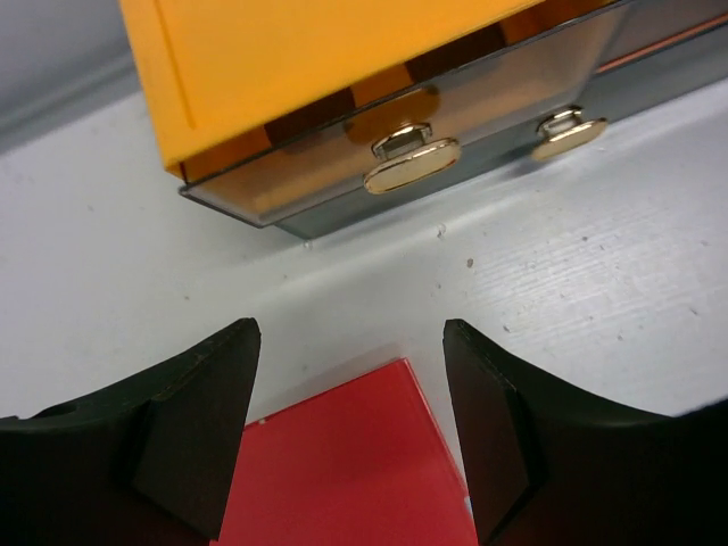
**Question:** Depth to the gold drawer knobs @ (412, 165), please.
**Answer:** 19 centimetres

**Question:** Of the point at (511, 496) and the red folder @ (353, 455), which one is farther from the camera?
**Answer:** the red folder @ (353, 455)

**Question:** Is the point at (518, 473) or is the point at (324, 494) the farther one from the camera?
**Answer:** the point at (324, 494)

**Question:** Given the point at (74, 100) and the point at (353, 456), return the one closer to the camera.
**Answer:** the point at (353, 456)

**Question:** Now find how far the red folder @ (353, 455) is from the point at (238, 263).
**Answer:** 15 centimetres

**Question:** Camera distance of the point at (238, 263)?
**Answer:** 32 centimetres

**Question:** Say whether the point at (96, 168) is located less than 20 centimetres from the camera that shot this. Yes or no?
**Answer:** no

